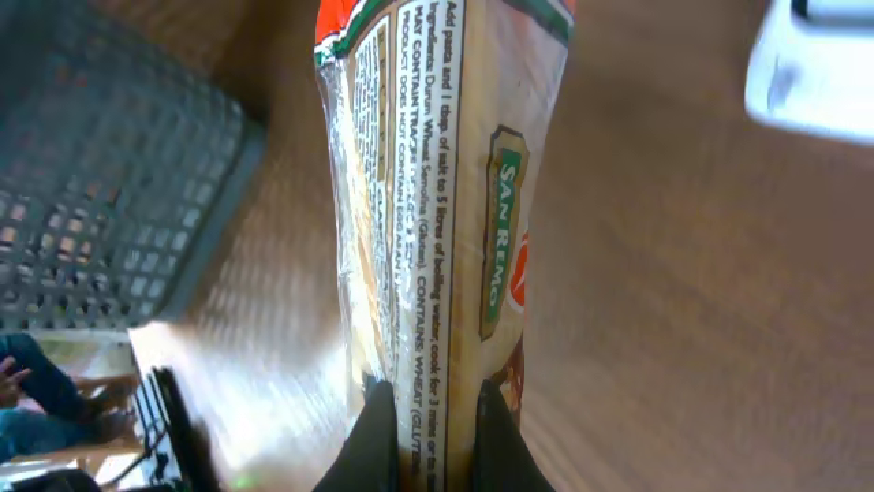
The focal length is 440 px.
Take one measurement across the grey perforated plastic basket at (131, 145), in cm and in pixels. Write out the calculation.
Real size ~ 36.7 cm
Edges: (131, 32), (131, 325)
Size in the image = 325 - 32 = 293 px
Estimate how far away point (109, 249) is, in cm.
52.9
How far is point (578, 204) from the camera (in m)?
0.341
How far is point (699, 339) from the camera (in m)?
0.274
